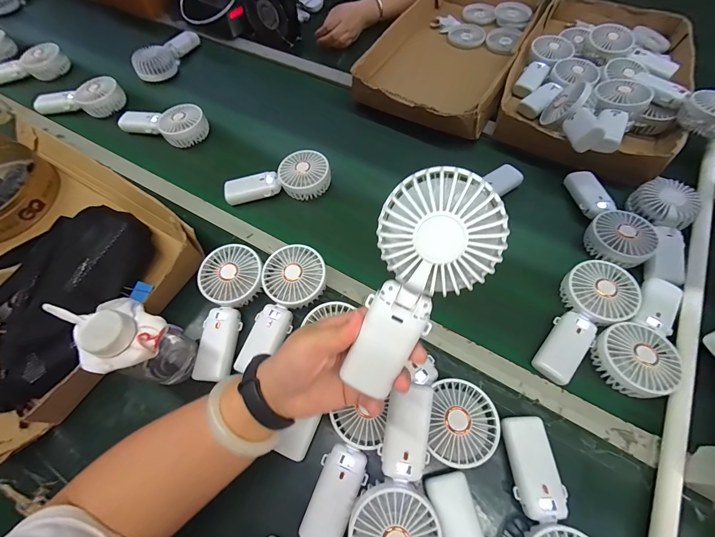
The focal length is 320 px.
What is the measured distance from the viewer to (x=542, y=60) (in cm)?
67.4

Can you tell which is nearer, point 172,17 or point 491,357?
point 491,357

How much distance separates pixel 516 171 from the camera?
55.2 cm

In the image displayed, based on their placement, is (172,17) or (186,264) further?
(172,17)

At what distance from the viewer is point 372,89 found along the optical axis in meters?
0.630

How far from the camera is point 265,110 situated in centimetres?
83.9

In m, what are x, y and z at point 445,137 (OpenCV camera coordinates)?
(0.181, -0.268, 0.662)

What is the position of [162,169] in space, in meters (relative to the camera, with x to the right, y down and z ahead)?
(-0.418, -0.212, 0.694)

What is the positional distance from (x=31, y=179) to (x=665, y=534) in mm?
959

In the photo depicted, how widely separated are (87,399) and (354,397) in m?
0.374

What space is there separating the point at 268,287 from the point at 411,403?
23.6 centimetres

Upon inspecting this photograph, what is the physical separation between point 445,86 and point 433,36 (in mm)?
118

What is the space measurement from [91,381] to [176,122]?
472mm

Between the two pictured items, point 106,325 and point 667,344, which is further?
point 667,344

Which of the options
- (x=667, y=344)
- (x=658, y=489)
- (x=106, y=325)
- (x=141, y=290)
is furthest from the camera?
(x=141, y=290)

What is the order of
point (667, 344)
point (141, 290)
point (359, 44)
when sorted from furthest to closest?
1. point (359, 44)
2. point (141, 290)
3. point (667, 344)

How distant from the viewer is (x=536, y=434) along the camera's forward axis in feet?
1.179

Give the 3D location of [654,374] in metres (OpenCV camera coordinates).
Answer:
(0.346, 0.124, 0.378)

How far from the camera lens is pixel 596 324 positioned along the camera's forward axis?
434 mm

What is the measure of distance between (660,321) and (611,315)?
0.065m

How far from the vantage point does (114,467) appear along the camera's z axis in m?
0.279

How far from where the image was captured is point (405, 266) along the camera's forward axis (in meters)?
0.222

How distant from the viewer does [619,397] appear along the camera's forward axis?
1.311 ft
